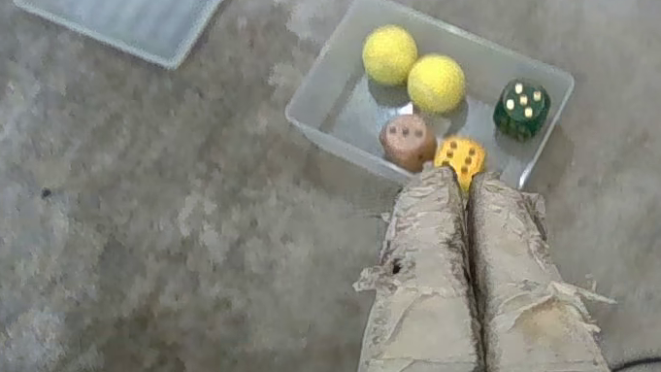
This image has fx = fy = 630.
### How far into the scene is the surface at (228, 144), counting from the camera? Reply in plain English.
About 0.79m from the camera.

### How far apart are the surface at (228, 144) and the surface at (21, 366) in real space, point to point? Reply in plain English.
I'd say 0.34m.

### i need the depth for the surface at (605, 63)
Reply in plain English.
Maybe 0.72m.

### Find the depth of the surface at (378, 78). Reply in plain English.
About 0.74m.

### what is distance of the surface at (21, 366) to the camera
Reply in plain English.
That's 0.74m.

### Give me the direct distance from the surface at (378, 78) to the surface at (103, 289). Reply in plain English.
Somewhere around 0.40m.

### Compute the norm of the vector from the surface at (454, 59) to the surface at (636, 61). Reply in plain English.
It's about 0.22m.

